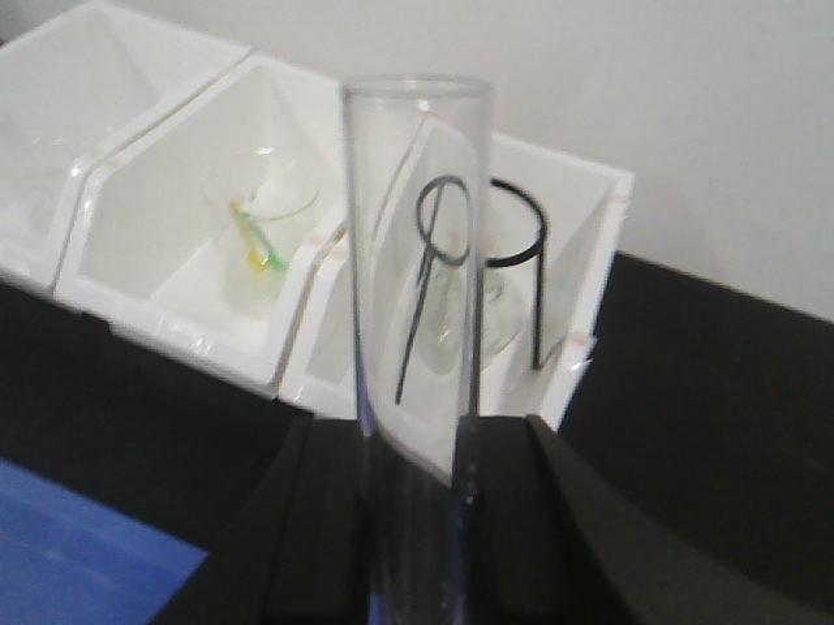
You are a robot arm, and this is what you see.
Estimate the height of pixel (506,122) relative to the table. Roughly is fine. 4 in
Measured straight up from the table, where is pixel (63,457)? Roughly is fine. 0 in
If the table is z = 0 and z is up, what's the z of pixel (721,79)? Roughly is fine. 7 in
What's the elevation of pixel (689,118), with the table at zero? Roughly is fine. 6 in
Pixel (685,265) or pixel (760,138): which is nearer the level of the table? Pixel (685,265)
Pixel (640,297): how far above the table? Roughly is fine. 0 in
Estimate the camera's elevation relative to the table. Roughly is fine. 14 in
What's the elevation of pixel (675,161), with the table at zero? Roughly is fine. 4 in
